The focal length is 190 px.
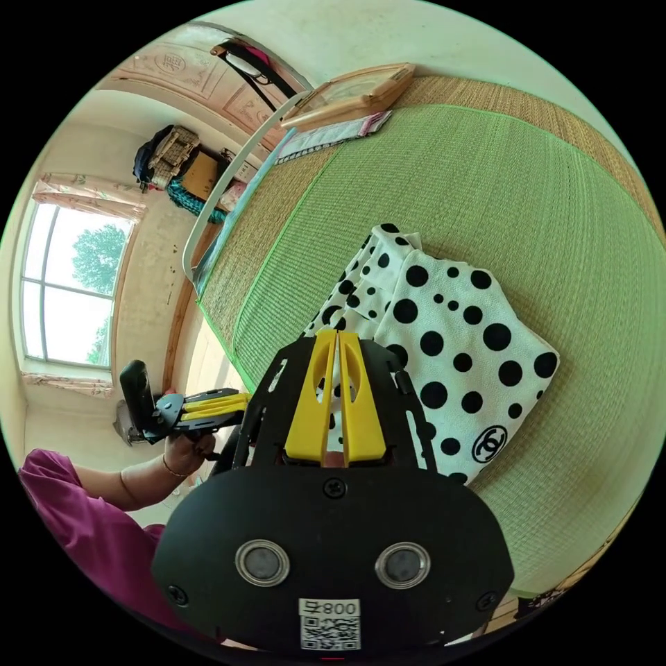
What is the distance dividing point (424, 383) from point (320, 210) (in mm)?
318

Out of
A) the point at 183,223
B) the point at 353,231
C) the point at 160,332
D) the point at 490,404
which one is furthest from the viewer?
the point at 160,332

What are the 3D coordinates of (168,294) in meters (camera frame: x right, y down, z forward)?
(-2.266, -0.617, 2.090)

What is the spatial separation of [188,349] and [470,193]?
2795 mm

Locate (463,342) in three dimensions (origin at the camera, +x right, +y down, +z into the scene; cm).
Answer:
(12.6, 0.3, 16.0)

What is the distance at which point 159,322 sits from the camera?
84.00 inches

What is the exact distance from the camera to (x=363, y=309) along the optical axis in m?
0.21

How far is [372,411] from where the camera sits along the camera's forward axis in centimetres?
7.3

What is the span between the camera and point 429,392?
0.17m

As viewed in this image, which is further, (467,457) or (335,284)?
(335,284)

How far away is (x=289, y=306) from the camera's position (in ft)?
1.01

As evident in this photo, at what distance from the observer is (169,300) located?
212.6 centimetres

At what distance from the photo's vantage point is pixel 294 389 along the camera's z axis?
81 mm

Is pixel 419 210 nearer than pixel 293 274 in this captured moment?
Yes

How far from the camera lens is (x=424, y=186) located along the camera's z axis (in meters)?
0.20

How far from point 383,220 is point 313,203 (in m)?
0.16

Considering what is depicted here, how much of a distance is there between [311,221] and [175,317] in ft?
9.56

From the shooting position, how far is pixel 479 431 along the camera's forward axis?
13.6 cm

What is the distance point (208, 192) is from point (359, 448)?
229.2 cm

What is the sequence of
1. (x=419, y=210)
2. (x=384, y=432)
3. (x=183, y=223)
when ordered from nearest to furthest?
1. (x=384, y=432)
2. (x=419, y=210)
3. (x=183, y=223)

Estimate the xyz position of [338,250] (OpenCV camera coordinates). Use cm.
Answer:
(1.1, -13.1, 27.0)

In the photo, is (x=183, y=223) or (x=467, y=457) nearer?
(x=467, y=457)

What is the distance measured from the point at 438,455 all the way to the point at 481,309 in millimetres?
148
